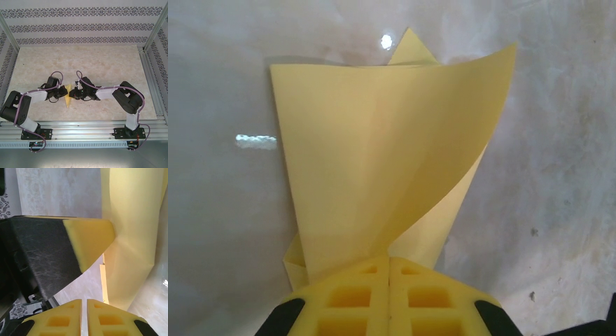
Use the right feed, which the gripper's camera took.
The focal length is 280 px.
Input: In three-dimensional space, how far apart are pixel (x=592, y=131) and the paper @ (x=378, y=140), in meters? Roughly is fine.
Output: 0.23 m
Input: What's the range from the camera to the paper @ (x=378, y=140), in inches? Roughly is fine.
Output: 4 in
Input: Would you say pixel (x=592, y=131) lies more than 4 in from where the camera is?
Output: yes
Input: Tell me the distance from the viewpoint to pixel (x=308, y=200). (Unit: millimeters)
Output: 87 mm
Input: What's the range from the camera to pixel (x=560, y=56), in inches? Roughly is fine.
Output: 7 in
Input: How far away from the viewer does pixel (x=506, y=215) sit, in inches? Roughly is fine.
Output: 7 in
